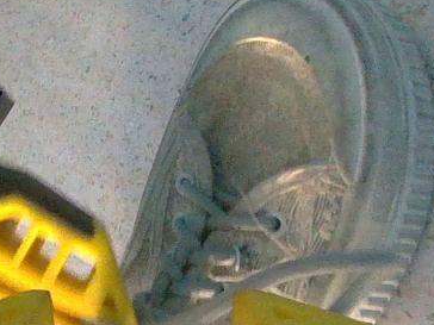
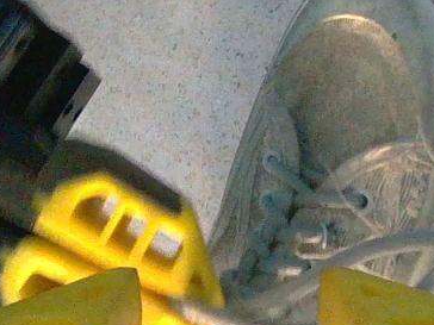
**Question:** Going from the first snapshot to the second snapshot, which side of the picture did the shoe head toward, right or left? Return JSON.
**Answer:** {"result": "right"}

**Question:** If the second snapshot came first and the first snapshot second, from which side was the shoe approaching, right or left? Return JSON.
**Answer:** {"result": "right"}

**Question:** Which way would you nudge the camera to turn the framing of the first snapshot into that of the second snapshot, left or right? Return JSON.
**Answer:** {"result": "left"}

